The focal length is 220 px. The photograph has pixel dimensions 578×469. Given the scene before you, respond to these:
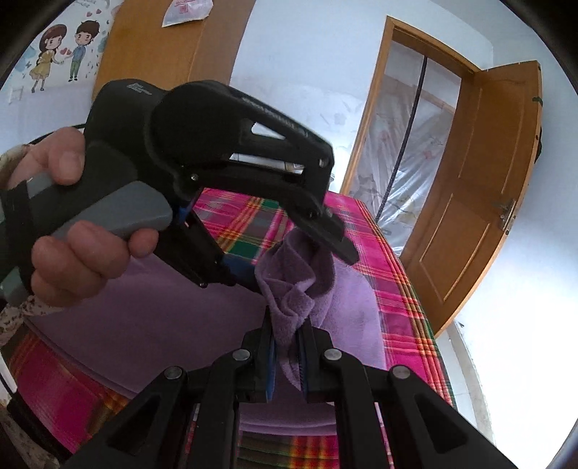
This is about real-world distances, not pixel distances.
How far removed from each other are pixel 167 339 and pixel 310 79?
1.60 metres

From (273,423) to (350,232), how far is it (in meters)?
0.39

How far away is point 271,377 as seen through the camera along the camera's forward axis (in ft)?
0.25

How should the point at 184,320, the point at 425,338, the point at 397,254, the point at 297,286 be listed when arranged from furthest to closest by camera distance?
the point at 397,254, the point at 425,338, the point at 184,320, the point at 297,286

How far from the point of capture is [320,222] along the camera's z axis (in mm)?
128

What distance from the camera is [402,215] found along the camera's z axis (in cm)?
186.0

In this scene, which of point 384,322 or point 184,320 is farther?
point 384,322

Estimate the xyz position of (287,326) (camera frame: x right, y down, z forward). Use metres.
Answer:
(0.000, 0.035, 0.101)

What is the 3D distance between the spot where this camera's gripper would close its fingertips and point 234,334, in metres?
0.08

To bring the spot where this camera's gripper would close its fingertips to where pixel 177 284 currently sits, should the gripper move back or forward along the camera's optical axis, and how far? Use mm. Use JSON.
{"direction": "forward", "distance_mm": 86}

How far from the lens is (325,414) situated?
0.14m

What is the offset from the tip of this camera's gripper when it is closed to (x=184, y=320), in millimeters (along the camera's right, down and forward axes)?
(-96, 26, 53)

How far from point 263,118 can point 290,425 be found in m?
0.19

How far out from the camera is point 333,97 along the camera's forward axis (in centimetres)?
119.5

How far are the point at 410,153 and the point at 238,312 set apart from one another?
1.97 metres

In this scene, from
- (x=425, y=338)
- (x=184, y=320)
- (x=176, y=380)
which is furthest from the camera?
(x=425, y=338)

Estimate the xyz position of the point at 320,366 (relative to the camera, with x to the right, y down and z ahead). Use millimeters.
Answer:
(13, 44, 78)

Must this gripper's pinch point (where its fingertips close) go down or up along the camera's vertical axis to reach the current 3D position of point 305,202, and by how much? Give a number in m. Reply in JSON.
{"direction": "up", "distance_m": 0.064}

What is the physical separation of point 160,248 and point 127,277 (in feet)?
0.44

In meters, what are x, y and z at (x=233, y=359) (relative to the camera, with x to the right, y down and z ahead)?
(-0.020, 0.040, 0.075)

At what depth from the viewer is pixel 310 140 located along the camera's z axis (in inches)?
3.83

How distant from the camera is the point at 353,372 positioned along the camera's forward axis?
6.8 centimetres

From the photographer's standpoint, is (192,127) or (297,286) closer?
(192,127)

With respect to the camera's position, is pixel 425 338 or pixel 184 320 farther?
pixel 425 338

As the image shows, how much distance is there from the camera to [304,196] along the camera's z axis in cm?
11.7

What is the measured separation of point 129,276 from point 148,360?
0.11 metres

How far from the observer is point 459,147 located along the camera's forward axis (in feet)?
3.88
